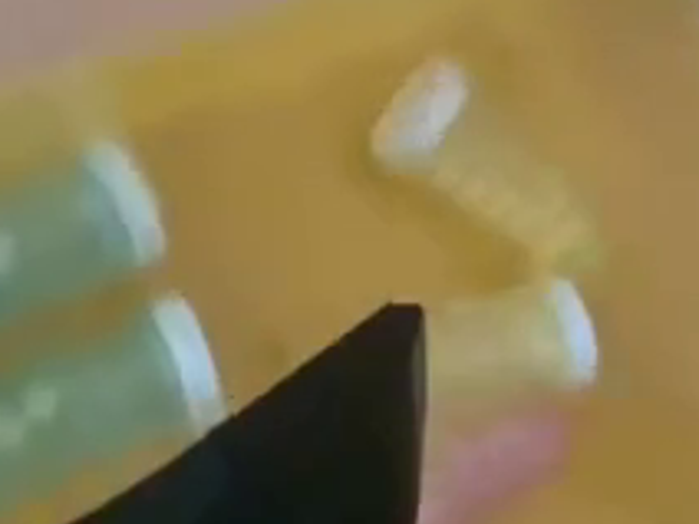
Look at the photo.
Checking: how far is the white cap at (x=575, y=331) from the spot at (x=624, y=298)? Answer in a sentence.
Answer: The real-world distance between the white cap at (x=575, y=331) and the spot at (x=624, y=298) is approximately 0.025 m.
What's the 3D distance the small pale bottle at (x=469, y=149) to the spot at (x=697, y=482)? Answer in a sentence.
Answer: The estimated distance from the spot at (x=697, y=482) to the small pale bottle at (x=469, y=149) is 0.102 m.
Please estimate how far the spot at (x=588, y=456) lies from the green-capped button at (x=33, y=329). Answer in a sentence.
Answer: I don't see a green-capped button.
